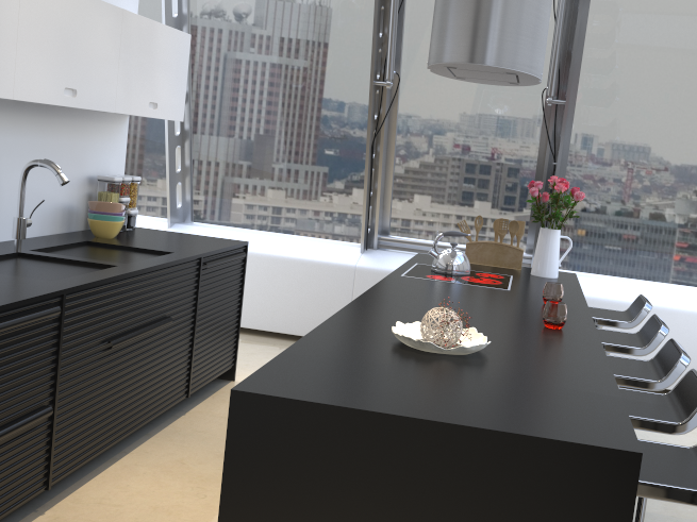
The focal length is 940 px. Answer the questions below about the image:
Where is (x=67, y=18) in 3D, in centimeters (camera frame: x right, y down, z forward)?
(-123, -107, 419)

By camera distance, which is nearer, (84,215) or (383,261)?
(84,215)

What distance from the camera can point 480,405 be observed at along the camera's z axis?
8.07 feet

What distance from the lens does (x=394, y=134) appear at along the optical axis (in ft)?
22.9

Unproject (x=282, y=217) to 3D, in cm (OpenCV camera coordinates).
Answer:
(-52, -34, 747)

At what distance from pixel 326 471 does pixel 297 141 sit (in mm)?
5075

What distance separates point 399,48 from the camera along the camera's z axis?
265 inches

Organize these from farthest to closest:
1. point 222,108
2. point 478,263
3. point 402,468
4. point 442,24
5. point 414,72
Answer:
point 222,108 > point 414,72 > point 478,263 > point 442,24 > point 402,468

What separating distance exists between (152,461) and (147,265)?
0.88 meters

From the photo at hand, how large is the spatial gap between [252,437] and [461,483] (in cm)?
53

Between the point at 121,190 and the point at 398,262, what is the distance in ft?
7.60

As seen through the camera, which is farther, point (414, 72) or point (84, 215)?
point (414, 72)

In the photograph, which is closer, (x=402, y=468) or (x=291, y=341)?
(x=402, y=468)

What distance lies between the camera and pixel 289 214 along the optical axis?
7.44 m

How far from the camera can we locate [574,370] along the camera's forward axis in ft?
9.88

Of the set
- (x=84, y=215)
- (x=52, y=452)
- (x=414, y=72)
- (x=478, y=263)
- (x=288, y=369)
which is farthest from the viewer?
(x=414, y=72)

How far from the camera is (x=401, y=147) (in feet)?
23.1

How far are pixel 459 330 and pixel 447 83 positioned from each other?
4.01 meters

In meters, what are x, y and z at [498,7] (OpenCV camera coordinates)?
(0.71, -1.19, 4.41)

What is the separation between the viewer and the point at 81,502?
12.2 ft

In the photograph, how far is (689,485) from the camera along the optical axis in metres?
2.34

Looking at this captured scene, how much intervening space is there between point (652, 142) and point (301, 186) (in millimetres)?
2634

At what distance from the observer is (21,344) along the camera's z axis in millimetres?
3250
